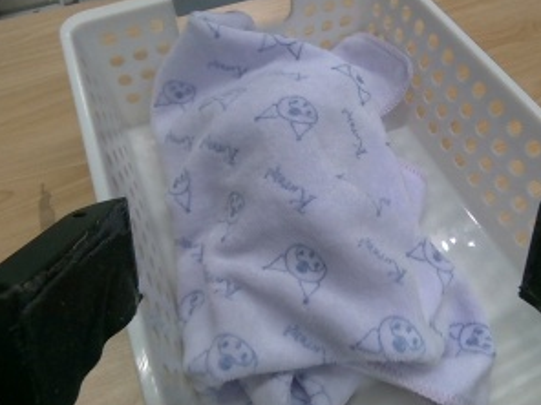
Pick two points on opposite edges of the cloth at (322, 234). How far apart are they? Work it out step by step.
Actual span ≈ 20.0 cm
Edges: (296, 40), (345, 402)
Apparent span = √((345 - 296)² + (402 - 40)²) = 365 px
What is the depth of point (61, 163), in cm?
27.3
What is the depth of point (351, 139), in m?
0.21
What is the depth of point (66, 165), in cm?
27.3
